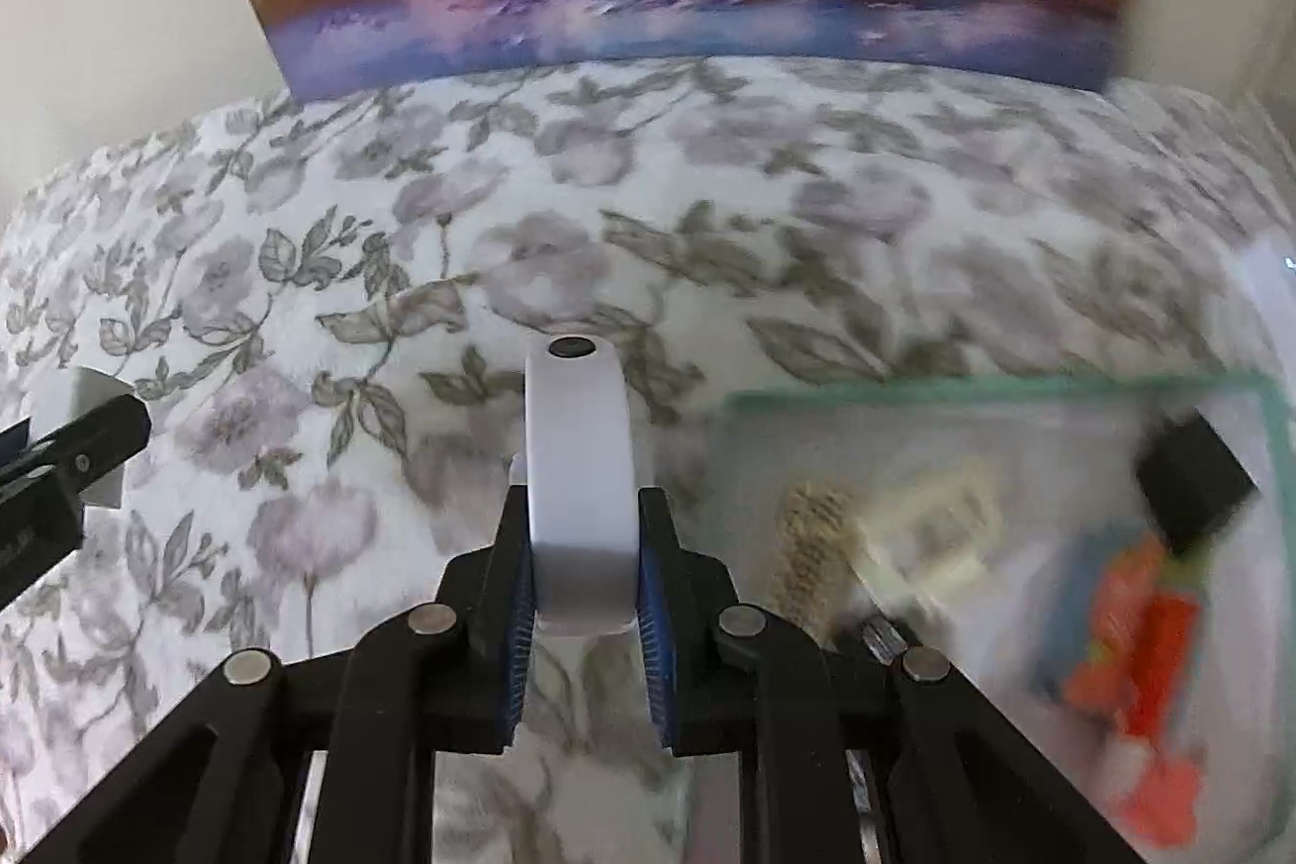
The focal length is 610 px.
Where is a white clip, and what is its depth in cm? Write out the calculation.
Location: (575, 398)
Endpoints: (528, 488), (635, 482)
Span in pixels = √((635 − 528)² + (488 − 482)²) = 107 px
Real span ≈ 1.9 cm
Distance = focal length × real span ÷ span in pixels = 610 × 1.9 ÷ 107 = 10.8 cm
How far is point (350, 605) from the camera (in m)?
0.216
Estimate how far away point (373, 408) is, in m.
0.259
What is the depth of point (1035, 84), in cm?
28.6
